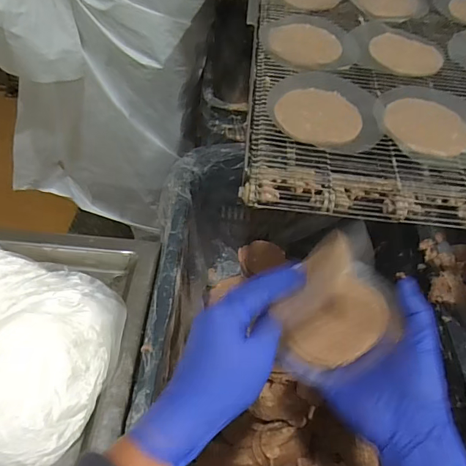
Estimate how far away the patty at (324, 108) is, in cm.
42.6
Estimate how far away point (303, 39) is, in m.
0.494
